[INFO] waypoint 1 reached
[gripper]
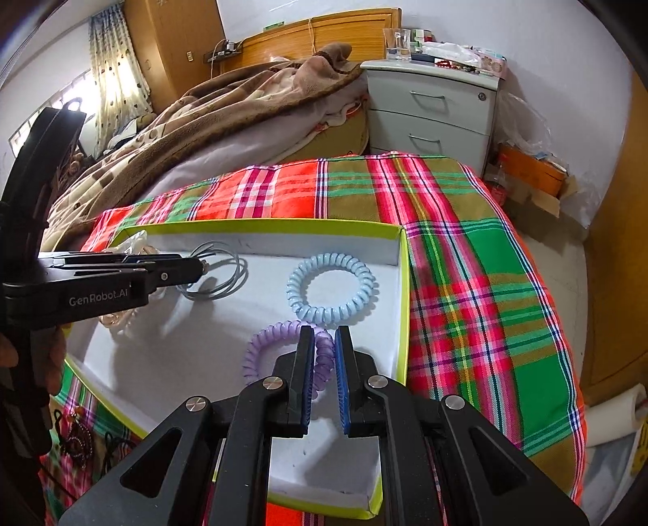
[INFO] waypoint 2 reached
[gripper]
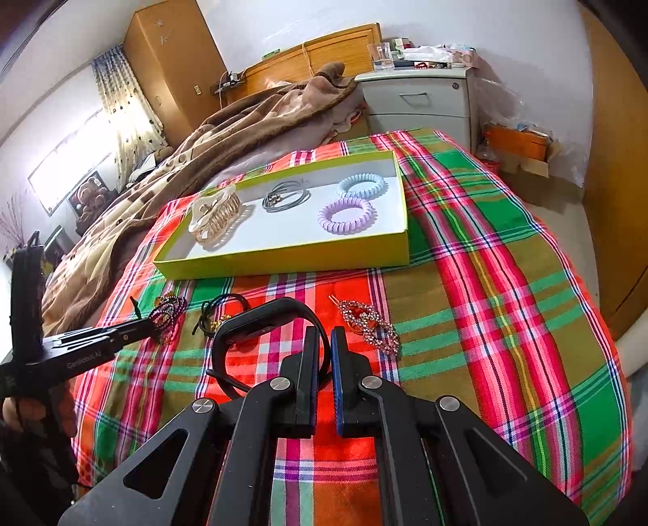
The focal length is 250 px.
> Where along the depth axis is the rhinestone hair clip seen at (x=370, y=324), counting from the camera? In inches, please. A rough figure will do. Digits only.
6
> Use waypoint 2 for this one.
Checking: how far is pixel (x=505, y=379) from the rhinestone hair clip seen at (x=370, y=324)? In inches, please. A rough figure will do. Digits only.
4
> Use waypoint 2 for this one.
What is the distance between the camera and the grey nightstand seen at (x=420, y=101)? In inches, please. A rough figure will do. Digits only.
25
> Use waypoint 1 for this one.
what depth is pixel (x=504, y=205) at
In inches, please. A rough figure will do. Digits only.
30
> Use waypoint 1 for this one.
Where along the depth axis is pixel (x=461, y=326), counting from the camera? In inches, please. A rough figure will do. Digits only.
5
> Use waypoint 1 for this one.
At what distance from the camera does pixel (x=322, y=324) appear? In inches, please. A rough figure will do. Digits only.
6
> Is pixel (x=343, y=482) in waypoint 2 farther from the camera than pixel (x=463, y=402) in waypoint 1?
Yep
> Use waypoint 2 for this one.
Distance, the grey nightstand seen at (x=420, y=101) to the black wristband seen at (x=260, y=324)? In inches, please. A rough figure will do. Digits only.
34
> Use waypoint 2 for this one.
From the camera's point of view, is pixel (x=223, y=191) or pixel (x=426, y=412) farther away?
pixel (x=223, y=191)
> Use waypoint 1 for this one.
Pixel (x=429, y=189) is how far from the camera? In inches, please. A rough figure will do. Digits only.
8
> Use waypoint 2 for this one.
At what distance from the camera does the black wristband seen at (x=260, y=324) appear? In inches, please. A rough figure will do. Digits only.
5
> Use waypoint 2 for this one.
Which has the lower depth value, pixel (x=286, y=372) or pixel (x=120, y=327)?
pixel (x=286, y=372)
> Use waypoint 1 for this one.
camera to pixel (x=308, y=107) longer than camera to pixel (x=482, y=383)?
Yep
